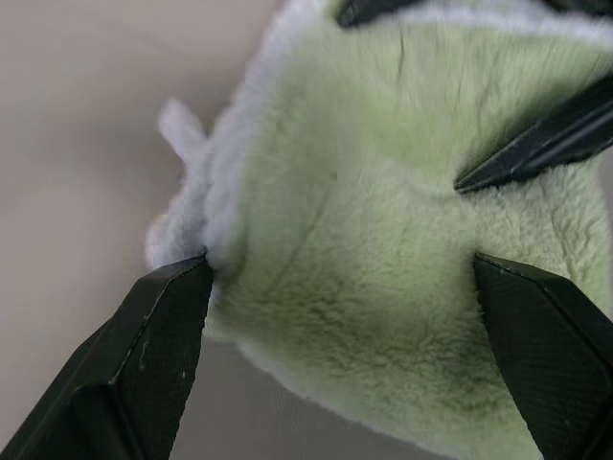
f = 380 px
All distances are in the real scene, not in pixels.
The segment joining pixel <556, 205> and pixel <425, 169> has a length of 40 millimetres.
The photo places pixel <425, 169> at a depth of 102 millimetres.
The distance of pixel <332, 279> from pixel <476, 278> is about 36 millimetres.
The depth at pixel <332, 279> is 92 millimetres.
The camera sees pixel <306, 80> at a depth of 92 millimetres.
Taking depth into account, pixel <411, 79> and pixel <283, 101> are 40 millimetres apart.
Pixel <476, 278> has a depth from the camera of 94 millimetres.
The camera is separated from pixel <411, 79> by 106 millimetres.
